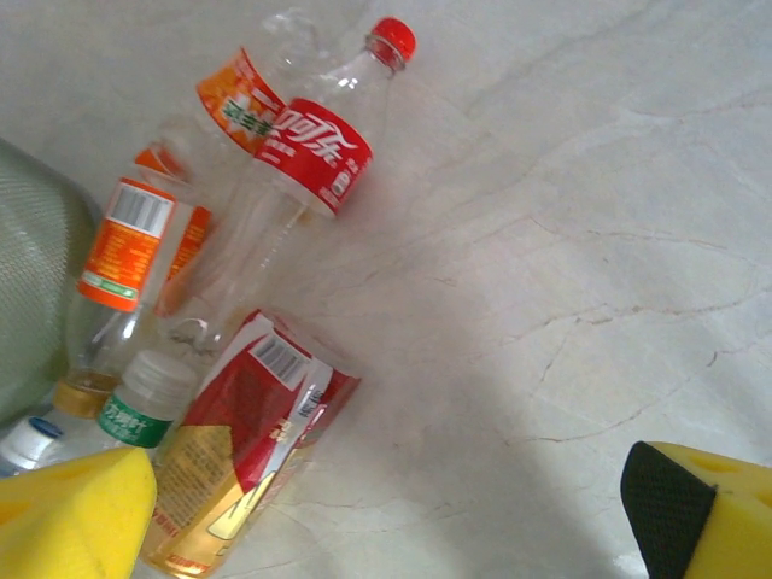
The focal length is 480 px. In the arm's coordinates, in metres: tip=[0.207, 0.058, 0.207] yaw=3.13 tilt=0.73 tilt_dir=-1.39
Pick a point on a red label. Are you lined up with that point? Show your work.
Red label: pixel (311, 145)
Where the gripper would land if lowered vertically: (444, 432)
Error right in the picture: about -0.065 m
Error up in the picture: about 0.160 m
Picture right, in the arm's axes = (cos(yaw), sin(yaw)) = (cos(3.13), sin(3.13)) = (-1.000, 0.012)
Picture up, in the arm's axes = (-sin(yaw), cos(yaw)) = (-0.012, -1.000)
Move = error right * picture right + error up * picture up = -0.065 * (-1.000, 0.012) + 0.160 * (-0.012, -1.000) = (0.063, -0.161) m
New position = tip + move = (0.207, 0.058) + (0.063, -0.161) = (0.270, -0.103) m
Distance to move = sqrt(0.063^2 + (-0.161)^2) = 0.173 m
Lined up (within 0.02 m)? 0.173 >= 0.02, so no
